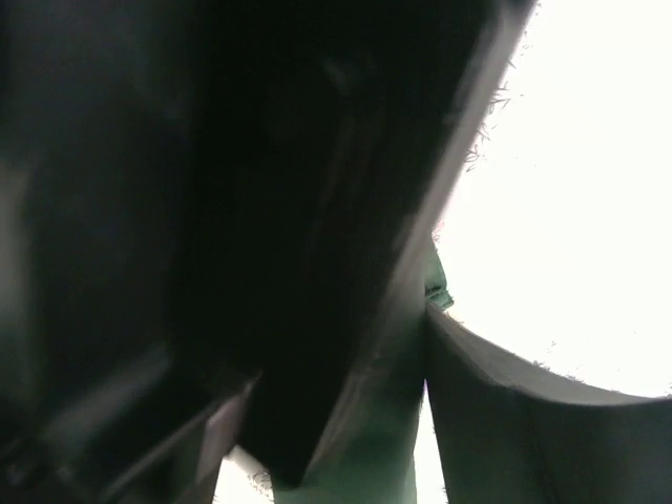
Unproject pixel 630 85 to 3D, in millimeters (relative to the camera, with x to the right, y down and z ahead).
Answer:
(102, -59, 141)

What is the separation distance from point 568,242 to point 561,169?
0.029 metres

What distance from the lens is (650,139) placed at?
14.9cm

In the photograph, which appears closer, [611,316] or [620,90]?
[620,90]

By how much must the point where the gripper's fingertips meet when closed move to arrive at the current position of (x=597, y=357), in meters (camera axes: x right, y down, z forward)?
(0.118, 0.026, 0.032)

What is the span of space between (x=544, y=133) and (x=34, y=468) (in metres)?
0.160

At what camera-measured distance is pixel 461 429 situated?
9.8 centimetres

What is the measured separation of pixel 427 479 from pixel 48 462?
0.608ft

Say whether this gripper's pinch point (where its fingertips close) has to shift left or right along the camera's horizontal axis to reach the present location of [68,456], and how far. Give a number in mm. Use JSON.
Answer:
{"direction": "left", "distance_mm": 35}

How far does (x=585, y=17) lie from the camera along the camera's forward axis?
132 millimetres

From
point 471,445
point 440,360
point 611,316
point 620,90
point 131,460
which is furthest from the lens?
point 611,316

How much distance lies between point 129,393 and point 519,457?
0.215ft

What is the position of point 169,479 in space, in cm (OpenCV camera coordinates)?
(-3.3, 4.4, 8.0)

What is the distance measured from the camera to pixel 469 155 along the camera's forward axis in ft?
0.472

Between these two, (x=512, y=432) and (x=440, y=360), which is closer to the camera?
(x=512, y=432)

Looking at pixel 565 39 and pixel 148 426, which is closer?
pixel 148 426

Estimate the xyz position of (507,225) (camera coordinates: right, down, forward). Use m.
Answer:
(0.064, -0.012, 0.155)

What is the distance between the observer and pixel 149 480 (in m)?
0.072

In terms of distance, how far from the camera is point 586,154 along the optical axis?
148mm

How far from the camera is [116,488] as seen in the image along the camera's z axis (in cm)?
6.6

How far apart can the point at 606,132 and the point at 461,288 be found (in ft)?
0.248

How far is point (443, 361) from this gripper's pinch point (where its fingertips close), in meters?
0.048

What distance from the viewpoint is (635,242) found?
16.3cm

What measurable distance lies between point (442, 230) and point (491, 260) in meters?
0.025

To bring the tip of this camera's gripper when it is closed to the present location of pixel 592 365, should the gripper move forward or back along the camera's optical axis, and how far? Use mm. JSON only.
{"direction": "forward", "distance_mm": 34}

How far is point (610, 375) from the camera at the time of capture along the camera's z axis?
186mm

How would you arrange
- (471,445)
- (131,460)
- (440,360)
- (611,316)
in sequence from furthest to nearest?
(611,316) > (440,360) > (471,445) > (131,460)
